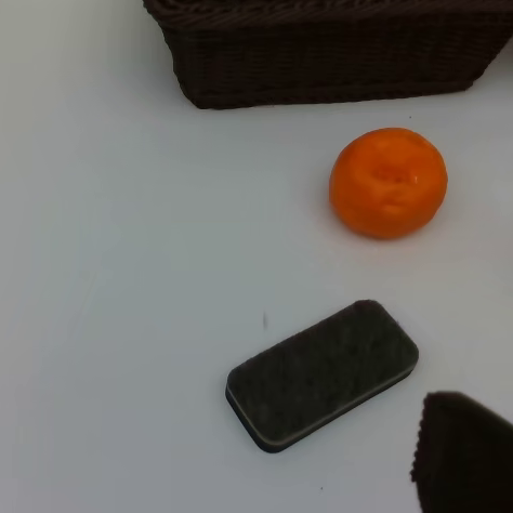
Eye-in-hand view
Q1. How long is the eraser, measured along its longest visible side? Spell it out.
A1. eleven centimetres

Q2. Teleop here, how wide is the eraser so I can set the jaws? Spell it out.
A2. five centimetres

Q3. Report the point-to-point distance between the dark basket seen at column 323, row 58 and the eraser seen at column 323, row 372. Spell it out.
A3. twenty-three centimetres

